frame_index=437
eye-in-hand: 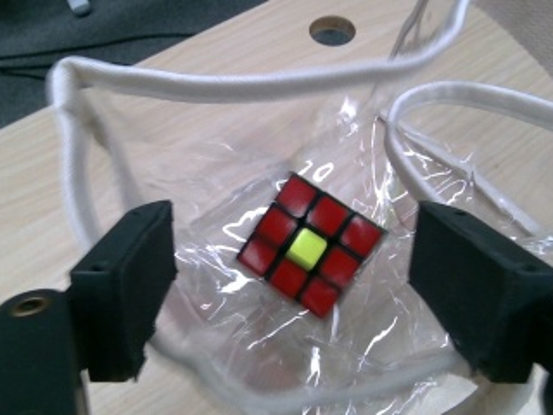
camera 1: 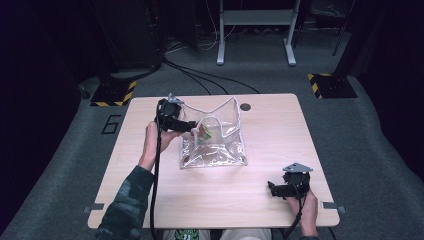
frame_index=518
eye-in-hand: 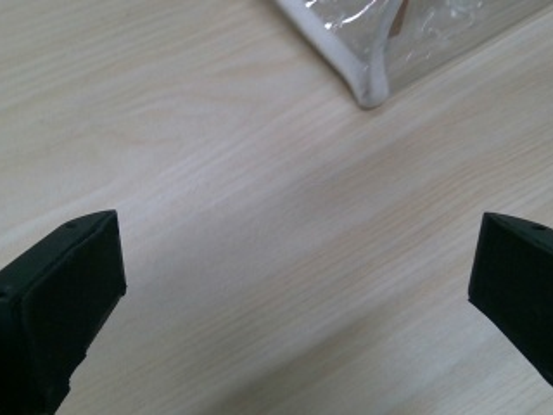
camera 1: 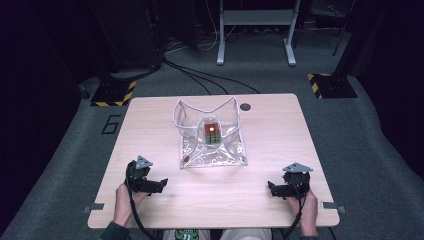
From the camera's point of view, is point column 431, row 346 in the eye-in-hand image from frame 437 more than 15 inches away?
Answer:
no
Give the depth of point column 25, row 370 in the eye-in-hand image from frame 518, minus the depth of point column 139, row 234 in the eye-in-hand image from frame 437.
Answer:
-0.8 inches
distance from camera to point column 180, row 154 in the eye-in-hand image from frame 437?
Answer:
13.1 inches
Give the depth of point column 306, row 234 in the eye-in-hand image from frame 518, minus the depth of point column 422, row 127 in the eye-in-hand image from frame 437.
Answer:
-7.9 inches
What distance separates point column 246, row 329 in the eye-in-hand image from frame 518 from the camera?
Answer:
5.2 inches
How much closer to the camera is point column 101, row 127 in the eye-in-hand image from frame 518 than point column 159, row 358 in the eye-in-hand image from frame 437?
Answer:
3.6 inches
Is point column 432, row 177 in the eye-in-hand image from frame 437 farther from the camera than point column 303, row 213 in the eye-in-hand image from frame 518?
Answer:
yes
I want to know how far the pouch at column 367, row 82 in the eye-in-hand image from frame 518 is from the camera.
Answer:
6.4 inches
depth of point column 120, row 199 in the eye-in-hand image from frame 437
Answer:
12.3 inches
